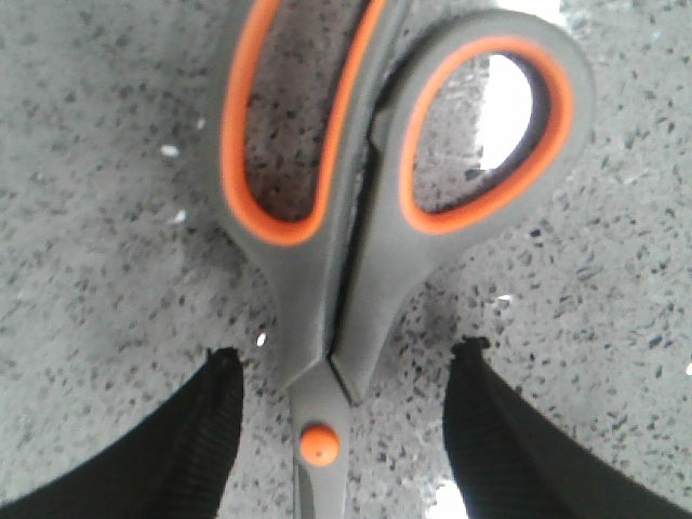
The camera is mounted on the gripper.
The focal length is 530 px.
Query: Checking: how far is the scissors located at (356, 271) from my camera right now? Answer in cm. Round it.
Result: 13 centimetres.
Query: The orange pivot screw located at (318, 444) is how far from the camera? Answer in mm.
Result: 139 millimetres.
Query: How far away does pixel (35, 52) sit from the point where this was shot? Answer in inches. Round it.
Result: 5 inches.
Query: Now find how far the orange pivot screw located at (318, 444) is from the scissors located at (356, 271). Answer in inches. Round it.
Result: 2 inches.
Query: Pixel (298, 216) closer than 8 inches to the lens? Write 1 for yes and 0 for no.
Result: 1
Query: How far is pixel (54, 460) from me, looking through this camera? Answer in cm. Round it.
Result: 16 centimetres.
